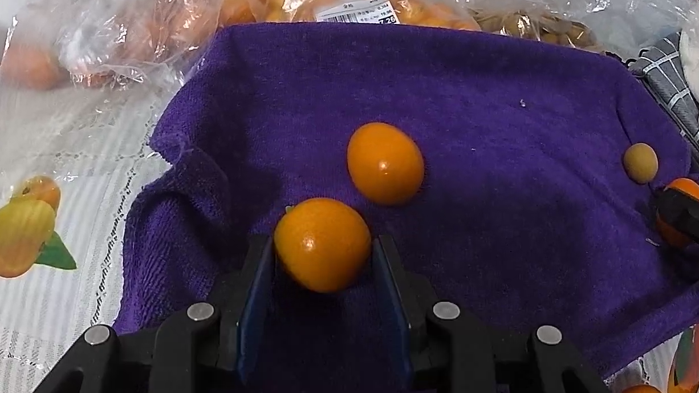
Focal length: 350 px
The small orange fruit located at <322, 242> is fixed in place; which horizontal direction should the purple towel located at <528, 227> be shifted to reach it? left
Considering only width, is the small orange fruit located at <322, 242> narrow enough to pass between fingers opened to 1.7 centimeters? no
